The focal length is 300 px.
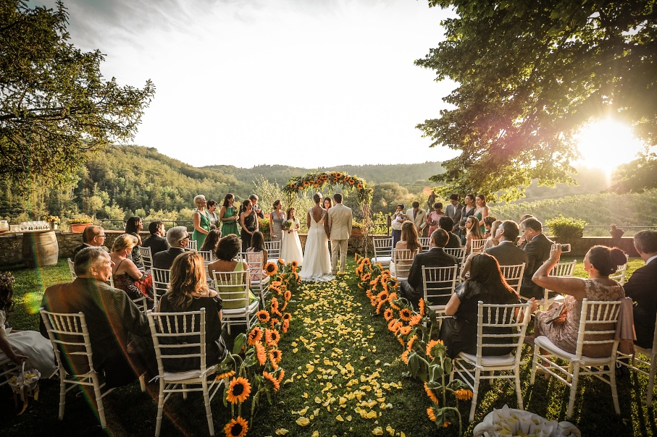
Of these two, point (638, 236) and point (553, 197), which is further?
point (553, 197)

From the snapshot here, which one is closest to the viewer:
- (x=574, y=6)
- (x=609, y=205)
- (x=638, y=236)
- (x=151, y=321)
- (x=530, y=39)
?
(x=151, y=321)

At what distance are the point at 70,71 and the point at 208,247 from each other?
18.8 ft

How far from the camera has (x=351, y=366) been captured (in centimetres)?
350

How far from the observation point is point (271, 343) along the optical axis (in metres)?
3.13

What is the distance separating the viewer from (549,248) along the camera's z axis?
427 cm

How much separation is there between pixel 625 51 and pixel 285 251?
9519 mm

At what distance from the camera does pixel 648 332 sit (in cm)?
274

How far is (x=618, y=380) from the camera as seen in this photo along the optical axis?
3126 mm

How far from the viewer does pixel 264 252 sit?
18.9ft

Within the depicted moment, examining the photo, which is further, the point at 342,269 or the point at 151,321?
the point at 342,269

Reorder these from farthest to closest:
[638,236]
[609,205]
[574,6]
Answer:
1. [609,205]
2. [574,6]
3. [638,236]

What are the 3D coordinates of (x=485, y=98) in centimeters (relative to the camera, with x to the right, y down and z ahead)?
(456, -346, 866)

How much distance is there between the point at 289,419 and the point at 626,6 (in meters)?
10.0

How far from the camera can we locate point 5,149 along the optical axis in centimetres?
628

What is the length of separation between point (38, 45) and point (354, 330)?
27.1 feet

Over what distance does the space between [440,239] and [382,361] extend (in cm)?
174

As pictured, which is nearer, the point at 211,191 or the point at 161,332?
the point at 161,332

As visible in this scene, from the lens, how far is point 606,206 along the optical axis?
30396 millimetres

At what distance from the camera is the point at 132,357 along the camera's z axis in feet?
8.89

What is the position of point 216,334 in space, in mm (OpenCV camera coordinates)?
(-1014, 1066, 2812)

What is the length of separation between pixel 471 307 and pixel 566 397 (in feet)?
4.41

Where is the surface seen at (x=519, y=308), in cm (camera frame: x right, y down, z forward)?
(164, 77, 255)
